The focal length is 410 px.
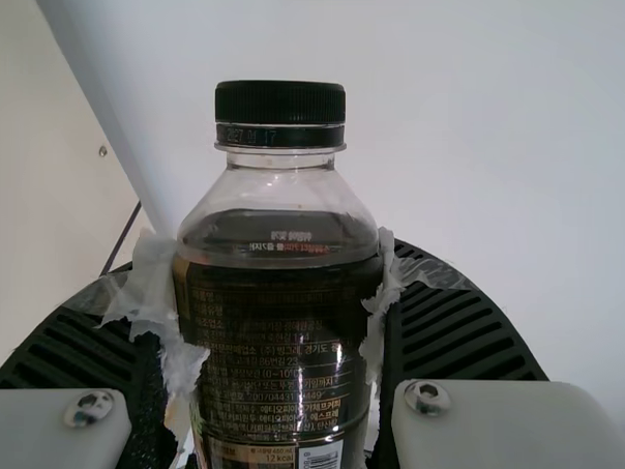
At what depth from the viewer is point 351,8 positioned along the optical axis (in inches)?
14.36

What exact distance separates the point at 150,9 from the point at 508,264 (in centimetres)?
60.2

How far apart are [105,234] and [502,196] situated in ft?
1.888

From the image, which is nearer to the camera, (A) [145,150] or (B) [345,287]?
(B) [345,287]

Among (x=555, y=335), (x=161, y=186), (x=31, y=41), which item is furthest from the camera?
(x=555, y=335)

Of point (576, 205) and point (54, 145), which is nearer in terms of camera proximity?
point (54, 145)

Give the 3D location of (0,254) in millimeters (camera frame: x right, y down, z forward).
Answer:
(-326, 21, 412)

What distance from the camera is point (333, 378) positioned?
99mm

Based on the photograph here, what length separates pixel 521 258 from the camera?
628 mm

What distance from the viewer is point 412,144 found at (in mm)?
490

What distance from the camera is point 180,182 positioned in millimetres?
659

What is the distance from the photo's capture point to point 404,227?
61.3 centimetres

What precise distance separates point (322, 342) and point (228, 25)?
1.290 ft

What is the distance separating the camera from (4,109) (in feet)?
1.187

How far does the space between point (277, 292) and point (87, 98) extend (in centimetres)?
49.6

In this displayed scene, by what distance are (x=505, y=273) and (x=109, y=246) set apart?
63.9 cm

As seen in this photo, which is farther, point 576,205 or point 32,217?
point 576,205

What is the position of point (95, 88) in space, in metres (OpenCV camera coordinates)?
(-0.278, -0.187, 0.506)

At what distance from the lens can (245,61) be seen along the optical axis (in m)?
0.434

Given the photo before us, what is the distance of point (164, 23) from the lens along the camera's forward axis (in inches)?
16.09

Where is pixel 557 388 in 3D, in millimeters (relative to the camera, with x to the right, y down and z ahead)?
(40, 25, 66)

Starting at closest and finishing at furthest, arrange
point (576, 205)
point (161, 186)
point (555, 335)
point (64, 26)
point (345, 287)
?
point (345, 287), point (64, 26), point (576, 205), point (161, 186), point (555, 335)

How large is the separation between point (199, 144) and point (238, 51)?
0.585 feet
